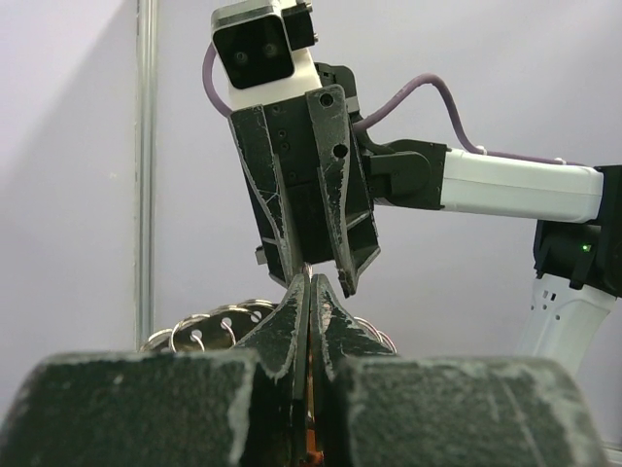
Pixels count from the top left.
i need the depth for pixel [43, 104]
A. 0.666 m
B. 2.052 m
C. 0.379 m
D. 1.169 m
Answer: A.
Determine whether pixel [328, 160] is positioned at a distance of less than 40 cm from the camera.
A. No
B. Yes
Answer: B.
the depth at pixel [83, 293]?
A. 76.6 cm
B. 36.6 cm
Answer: A.
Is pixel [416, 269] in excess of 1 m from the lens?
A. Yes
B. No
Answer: B.
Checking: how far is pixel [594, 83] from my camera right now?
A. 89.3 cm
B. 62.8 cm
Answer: B.
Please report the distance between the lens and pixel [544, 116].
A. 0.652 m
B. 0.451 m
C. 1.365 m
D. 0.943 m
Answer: A.
